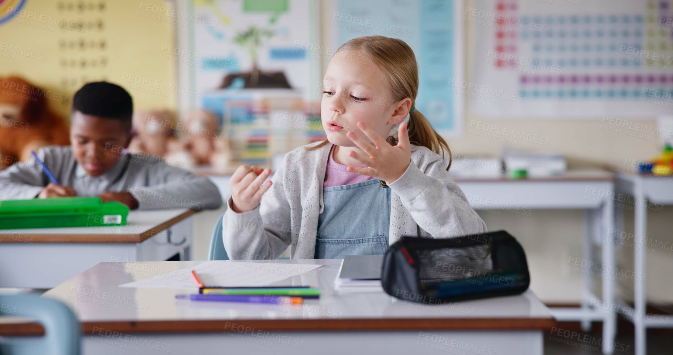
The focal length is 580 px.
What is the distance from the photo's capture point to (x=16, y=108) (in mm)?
3033

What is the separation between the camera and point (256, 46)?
3.14 m

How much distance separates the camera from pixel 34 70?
3182 mm

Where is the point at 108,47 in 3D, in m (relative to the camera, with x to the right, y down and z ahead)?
(-1.25, -0.71, 3.18)

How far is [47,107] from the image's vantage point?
3164 mm

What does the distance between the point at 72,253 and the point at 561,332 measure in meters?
2.37

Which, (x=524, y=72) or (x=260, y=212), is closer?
(x=260, y=212)

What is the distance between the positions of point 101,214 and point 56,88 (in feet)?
6.54

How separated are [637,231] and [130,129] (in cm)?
214

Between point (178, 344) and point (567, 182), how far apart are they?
2265 mm

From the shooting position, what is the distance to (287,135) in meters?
3.11

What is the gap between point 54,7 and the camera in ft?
10.4

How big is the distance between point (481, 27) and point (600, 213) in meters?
1.12

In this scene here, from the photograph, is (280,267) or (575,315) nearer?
(280,267)

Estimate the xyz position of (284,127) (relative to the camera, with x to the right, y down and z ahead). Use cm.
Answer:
(-28, -27, 312)

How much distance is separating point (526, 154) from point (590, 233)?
0.58 meters

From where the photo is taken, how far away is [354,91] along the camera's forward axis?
1.23m

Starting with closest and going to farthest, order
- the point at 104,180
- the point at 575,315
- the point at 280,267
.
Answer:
1. the point at 280,267
2. the point at 104,180
3. the point at 575,315

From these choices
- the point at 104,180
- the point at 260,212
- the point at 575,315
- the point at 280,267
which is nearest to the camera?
the point at 280,267

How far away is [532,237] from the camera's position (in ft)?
10.1

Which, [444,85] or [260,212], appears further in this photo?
[444,85]

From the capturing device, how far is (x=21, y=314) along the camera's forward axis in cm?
49

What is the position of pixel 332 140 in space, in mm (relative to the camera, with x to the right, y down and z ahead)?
(-8, -77, 1231)
